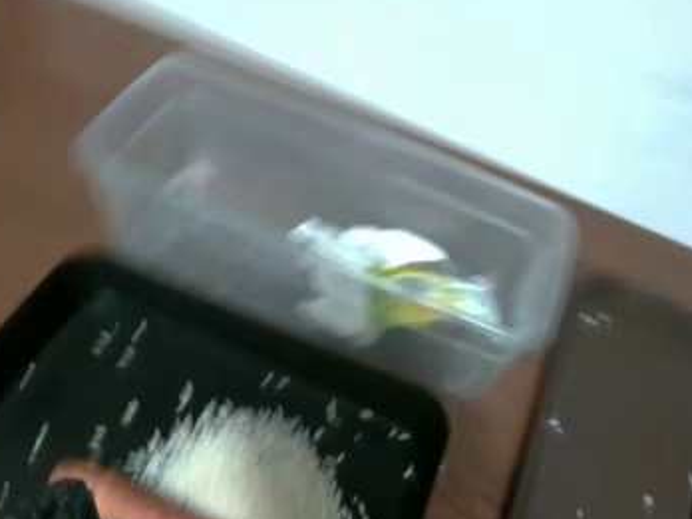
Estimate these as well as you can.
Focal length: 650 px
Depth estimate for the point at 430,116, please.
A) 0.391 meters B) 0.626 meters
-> B
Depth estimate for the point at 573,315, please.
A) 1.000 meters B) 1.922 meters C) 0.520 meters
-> C
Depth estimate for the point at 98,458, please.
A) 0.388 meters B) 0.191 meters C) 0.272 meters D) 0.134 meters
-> A
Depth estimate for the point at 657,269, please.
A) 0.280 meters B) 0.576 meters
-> B
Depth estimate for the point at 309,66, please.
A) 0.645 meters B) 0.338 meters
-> A
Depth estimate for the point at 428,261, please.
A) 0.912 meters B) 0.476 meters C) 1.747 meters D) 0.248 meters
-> B
